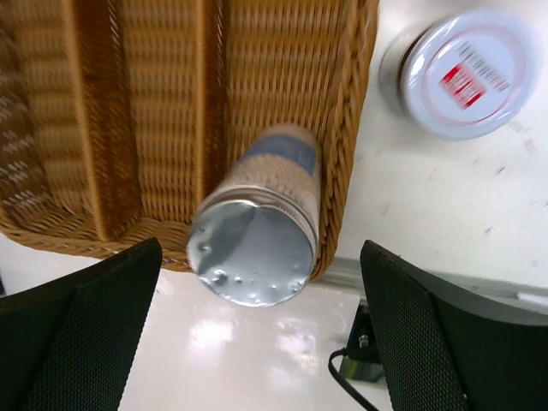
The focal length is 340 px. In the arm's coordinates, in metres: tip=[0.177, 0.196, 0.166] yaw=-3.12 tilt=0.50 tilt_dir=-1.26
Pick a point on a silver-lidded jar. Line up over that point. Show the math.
Silver-lidded jar: at (252, 248)
Where the gripper would land: (260, 247)
Error right in the image ≈ -0.002 m
Error up in the image ≈ 0.002 m
Image right, in the arm's axes = (cos(yaw), sin(yaw)) = (cos(-3.12), sin(-3.12)) = (-1.000, -0.022)
Image up, in the arm's axes = (-sin(yaw), cos(yaw)) = (0.022, -1.000)
Move = error right × image right + error up × image up = -0.002 × (-1.000, -0.022) + 0.002 × (0.022, -1.000) = (0.002, -0.002) m
Target = tip + move = (0.177, 0.196) + (0.002, -0.002) = (0.179, 0.194) m
Length of the move = √(0.002² + (-0.002)²) = 0.003 m
Lined up to begin with (within 0.02 m)? 0.003 < 0.02, so yes
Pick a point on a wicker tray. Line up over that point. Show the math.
Wicker tray: at (134, 98)
Where the gripper would land: (260, 247)
Error right in the image ≈ -0.136 m
Error up in the image ≈ 0.049 m
Image right, in the arm's axes = (cos(yaw), sin(yaw)) = (cos(-3.12), sin(-3.12)) = (-1.000, -0.022)
Image up, in the arm's axes = (-sin(yaw), cos(yaw)) = (0.022, -1.000)
Move = error right × image right + error up × image up = -0.136 × (-1.000, -0.022) + 0.049 × (0.022, -1.000) = (0.137, -0.046) m
Target = tip + move = (0.177, 0.196) + (0.137, -0.046) = (0.314, 0.150) m
Length of the move = √(0.137² + (-0.046)²) = 0.145 m
Lined up to begin with (within 0.02 m)? 0.145 ≥ 0.02, so no
